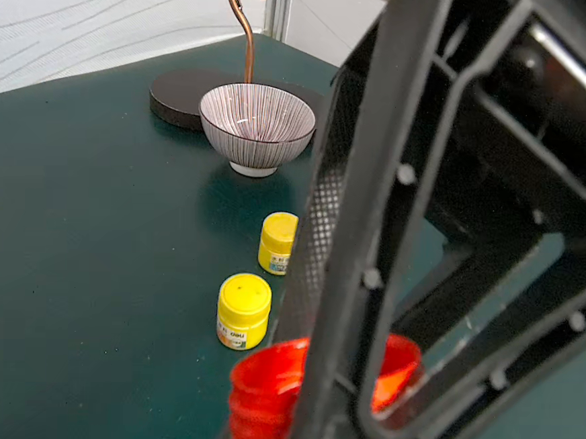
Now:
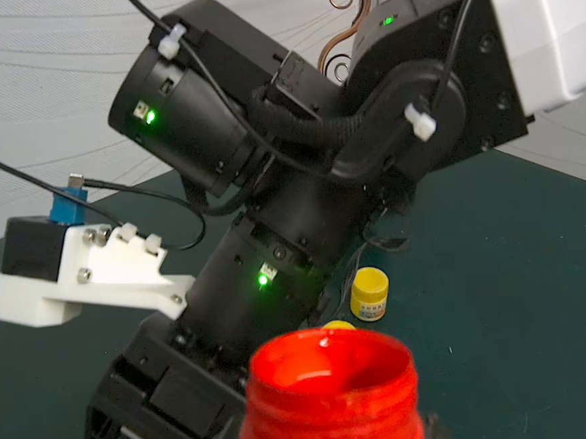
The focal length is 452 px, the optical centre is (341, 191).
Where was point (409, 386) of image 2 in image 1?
moved
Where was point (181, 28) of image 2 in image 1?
moved
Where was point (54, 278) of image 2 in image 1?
moved
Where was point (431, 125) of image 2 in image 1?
moved
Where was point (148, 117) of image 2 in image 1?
moved
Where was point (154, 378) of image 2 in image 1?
moved
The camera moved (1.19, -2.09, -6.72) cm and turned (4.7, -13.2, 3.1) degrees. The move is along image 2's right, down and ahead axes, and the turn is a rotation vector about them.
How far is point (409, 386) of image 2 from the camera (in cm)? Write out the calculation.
Match in image 1: it moved, so can't triangulate
Estimated depth ≈ 7.5 cm
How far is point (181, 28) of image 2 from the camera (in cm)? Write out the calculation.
Match in image 1: it moved, so can't triangulate
Estimated depth ≈ 16.9 cm
